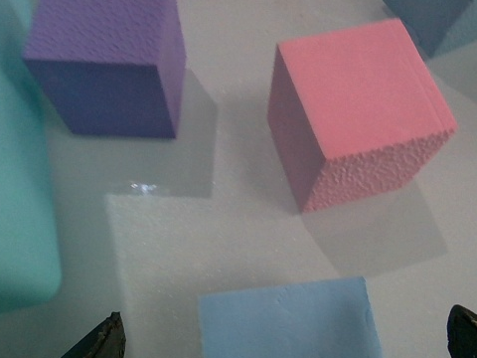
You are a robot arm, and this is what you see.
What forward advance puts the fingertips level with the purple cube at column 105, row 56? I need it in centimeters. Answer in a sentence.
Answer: The forward offset of the purple cube at column 105, row 56 from the gripper's fingertips along the tool axis is 10.6 centimeters.
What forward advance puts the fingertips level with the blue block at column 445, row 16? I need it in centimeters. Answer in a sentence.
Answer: The forward offset of the blue block at column 445, row 16 from the gripper's fingertips along the tool axis is 18.2 centimeters.
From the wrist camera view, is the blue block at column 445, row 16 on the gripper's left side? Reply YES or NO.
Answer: NO
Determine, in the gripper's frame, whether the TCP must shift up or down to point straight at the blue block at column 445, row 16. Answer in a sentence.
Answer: In the gripper's own frame, pointing straight at the blue block at column 445, row 16 requires the gripper to move up.
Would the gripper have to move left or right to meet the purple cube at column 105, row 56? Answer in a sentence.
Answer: Compared with the jaws, the purple cube at column 105, row 56 is off to the left.
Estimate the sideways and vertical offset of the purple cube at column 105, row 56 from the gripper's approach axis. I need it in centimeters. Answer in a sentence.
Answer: To center the purple cube at column 105, row 56 on the tool axis, the gripper moves 6.6 centimeters to the left and 4.8 centimeters up.
